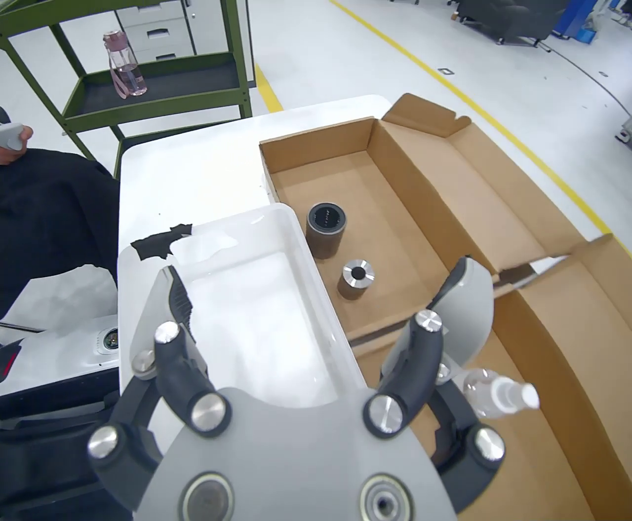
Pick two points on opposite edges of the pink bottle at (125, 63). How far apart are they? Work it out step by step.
Physical size ≈ 10.4 cm
Edges: (109, 70), (136, 59)
Apparent size = √((136 - 109)² + (70 - 59)²) = 29 px
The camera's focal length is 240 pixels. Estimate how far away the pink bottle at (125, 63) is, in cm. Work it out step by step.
Depth = focal length × physical size / apparent size = 240 × 10.4 / 29 = 86.1 cm
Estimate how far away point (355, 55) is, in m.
1.897
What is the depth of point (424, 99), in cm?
39.2
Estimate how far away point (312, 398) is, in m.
0.268
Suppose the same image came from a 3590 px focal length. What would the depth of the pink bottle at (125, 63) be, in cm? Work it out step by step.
Depth = focal length × physical size / apparent size = 3590 × 10.4 / 29 = 1287.4 cm
